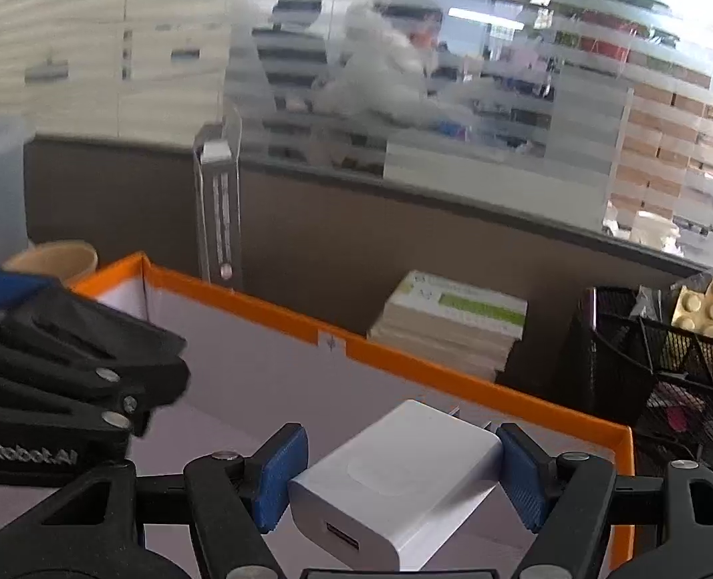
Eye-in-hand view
As for the point at (191, 194) and the white charger near (395, 502), the farther away is the point at (191, 194).
In camera coordinates, the point at (543, 298) has a depth of 343 mm.
Along the camera's viewing axis, the point at (77, 302) is 193 mm out.
